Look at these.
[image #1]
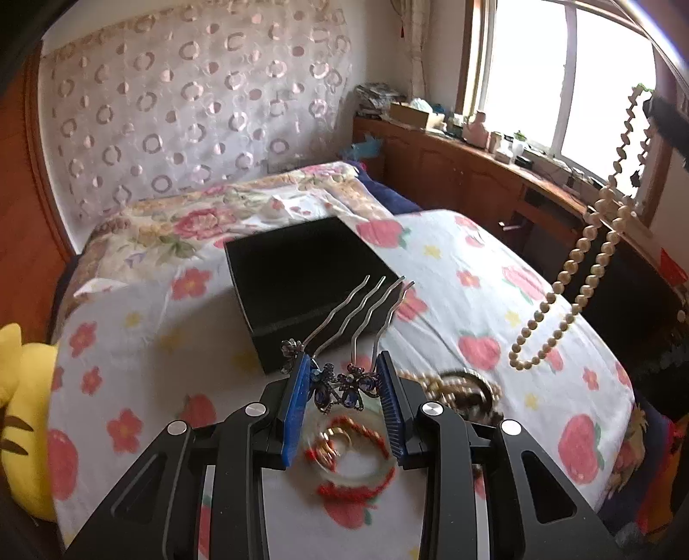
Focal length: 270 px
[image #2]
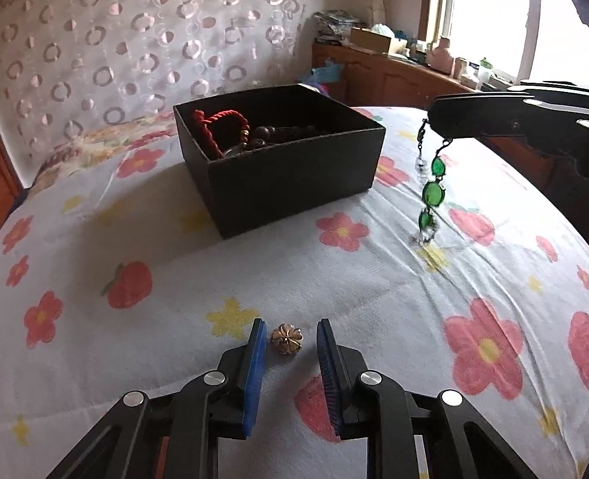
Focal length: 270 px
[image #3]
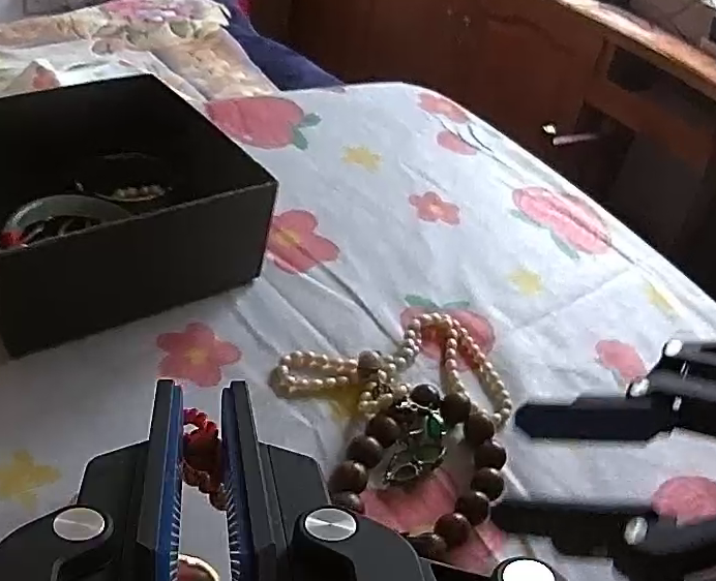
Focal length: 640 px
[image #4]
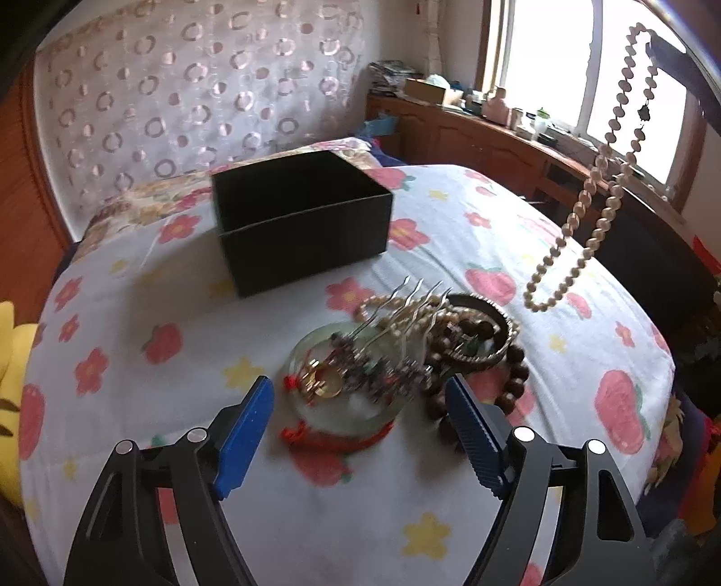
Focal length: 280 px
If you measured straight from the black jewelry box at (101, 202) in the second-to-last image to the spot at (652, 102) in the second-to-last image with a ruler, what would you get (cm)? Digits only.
128.0
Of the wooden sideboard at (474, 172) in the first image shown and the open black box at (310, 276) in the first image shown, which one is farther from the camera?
wooden sideboard
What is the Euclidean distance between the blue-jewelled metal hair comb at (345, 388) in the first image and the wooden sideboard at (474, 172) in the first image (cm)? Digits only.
149.7
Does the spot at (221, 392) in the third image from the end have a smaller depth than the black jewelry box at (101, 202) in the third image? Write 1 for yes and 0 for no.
1
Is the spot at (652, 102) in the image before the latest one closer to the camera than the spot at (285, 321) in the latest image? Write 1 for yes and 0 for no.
0
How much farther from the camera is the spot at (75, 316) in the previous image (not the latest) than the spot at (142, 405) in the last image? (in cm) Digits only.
11.2
